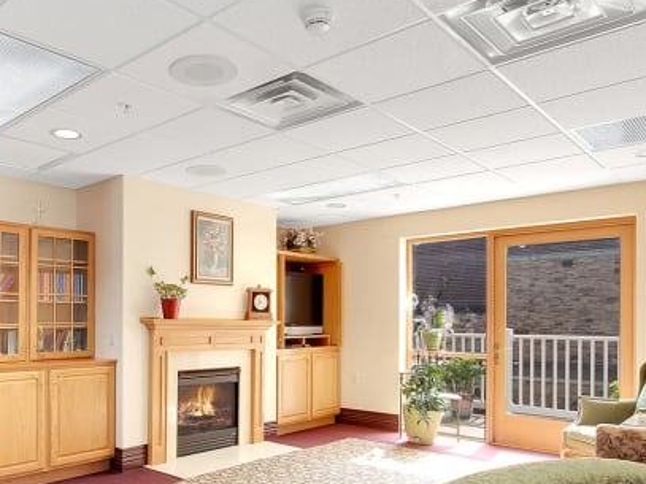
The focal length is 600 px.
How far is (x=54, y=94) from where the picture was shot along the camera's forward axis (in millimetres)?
3283

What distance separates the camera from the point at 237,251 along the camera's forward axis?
6319 millimetres

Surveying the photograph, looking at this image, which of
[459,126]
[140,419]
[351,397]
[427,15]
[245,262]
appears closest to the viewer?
[427,15]

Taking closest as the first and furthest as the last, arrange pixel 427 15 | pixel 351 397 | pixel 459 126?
1. pixel 427 15
2. pixel 459 126
3. pixel 351 397

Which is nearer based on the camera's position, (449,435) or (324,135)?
(324,135)

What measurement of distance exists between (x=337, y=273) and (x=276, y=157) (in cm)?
336

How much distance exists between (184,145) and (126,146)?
1.41 feet

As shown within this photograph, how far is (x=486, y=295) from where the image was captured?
23.0 ft

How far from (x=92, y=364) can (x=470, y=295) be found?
4.31 m

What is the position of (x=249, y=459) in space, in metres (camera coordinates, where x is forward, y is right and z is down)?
(5.46, -0.71, 2.07)

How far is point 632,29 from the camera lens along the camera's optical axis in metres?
3.07

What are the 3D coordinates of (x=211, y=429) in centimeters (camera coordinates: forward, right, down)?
(579, -114, 190)

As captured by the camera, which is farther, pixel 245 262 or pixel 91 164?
pixel 245 262

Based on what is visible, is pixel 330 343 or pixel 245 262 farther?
pixel 330 343

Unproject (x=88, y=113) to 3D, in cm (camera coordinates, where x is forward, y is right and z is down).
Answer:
(356, -145, -78)

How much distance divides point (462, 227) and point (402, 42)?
4284 millimetres

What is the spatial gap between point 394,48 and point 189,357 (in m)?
3.57

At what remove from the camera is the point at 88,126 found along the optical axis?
149 inches

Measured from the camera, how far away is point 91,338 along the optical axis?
5.23m

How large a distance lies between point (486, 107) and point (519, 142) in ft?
2.91

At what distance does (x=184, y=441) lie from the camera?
5.45 meters

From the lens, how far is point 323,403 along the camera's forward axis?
7.47 m

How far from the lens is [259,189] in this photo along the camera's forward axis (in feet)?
19.5
